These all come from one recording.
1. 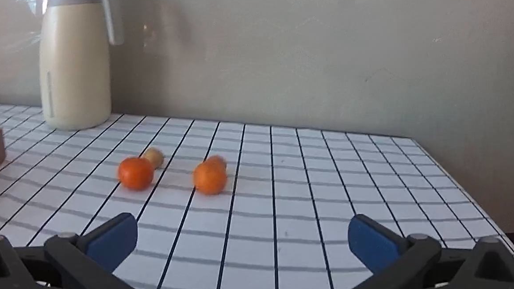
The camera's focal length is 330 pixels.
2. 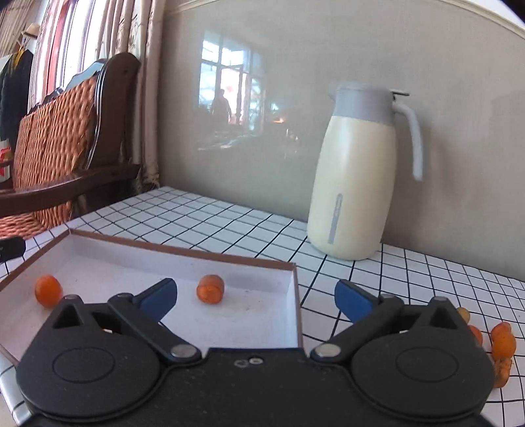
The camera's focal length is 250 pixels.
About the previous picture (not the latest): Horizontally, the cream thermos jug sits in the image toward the left.
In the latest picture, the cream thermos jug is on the right.
